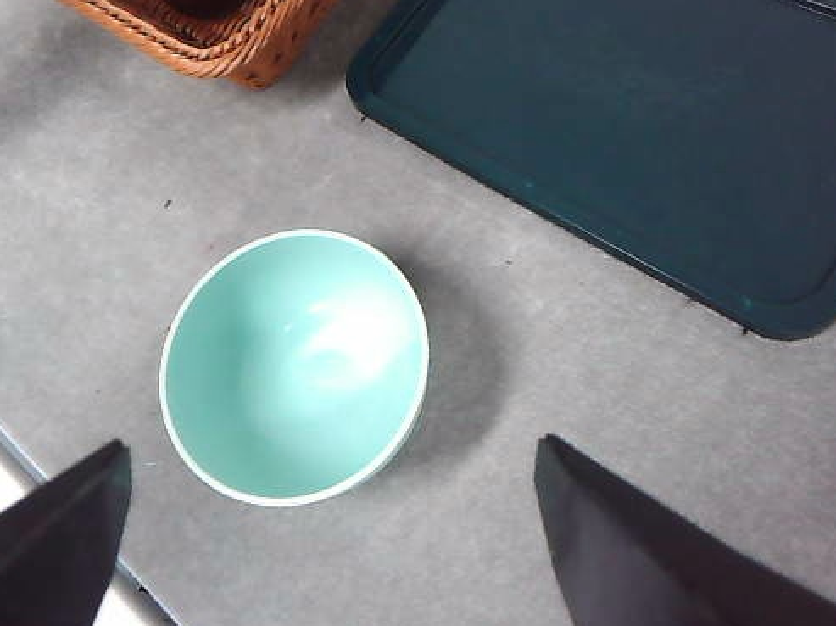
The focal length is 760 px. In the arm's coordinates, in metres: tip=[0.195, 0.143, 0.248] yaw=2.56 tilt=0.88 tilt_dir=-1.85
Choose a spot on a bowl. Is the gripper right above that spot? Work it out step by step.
Bowl: at (294, 367)
Where the gripper would land: (512, 586)
Gap right in the picture ≈ -0.094 m
Gap up in the picture ≈ 0.100 m
Picture right, in the arm's axes = (cos(yaw), sin(yaw)) = (cos(2.56), sin(2.56)) = (-0.836, 0.549)
Picture up, in the arm's axes = (-sin(yaw), cos(yaw)) = (-0.549, -0.836)
Move = gap right × picture right + gap up × picture up = -0.094 × (-0.836, 0.549) + 0.100 × (-0.549, -0.836) = (0.024, -0.135) m
New position = tip + move = (0.195, 0.143) + (0.024, -0.135) = (0.219, 0.008) m
Distance to move = √(0.024² + (-0.135)²) = 0.137 m
Lined up (within 0.02 m)? 0.137 ≥ 0.02, so no
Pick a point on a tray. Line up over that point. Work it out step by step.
Tray: at (624, 94)
Where the gripper would land: (512, 586)
Gap right in the picture ≈ 0.077 m
Gap up in the picture ≈ 0.223 m
Picture right, in the arm's axes = (cos(yaw), sin(yaw)) = (cos(2.56), sin(2.56)) = (-0.836, 0.549)
Picture up, in the arm's axes = (-sin(yaw), cos(yaw)) = (-0.549, -0.836)
Move = gap right × picture right + gap up × picture up = 0.077 × (-0.836, 0.549) + 0.223 × (-0.549, -0.836) = (-0.187, -0.144) m
New position = tip + move = (0.195, 0.143) + (-0.187, -0.144) = (0.008, -0.001) m
Distance to move = √((-0.187)² + (-0.144)²) = 0.236 m
Lined up before moving (within 0.02 m)? 0.236 ≥ 0.02, so no
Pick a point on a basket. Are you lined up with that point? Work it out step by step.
Basket: at (260, 19)
Where the gripper would land: (512, 586)
Gap right in the picture ≈ -0.092 m
Gap up in the picture ≈ 0.263 m
Picture right, in the arm's axes = (cos(yaw), sin(yaw)) = (cos(2.56), sin(2.56)) = (-0.836, 0.549)
Picture up, in the arm's axes = (-sin(yaw), cos(yaw)) = (-0.549, -0.836)
Move = gap right × picture right + gap up × picture up = -0.092 × (-0.836, 0.549) + 0.263 × (-0.549, -0.836) = (-0.067, -0.270) m
New position = tip + move = (0.195, 0.143) + (-0.067, -0.270) = (0.128, -0.127) m
Distance to move = √((-0.067)² + (-0.270)²) = 0.278 m
Lined up (within 0.02 m)? 0.278 ≥ 0.02, so no
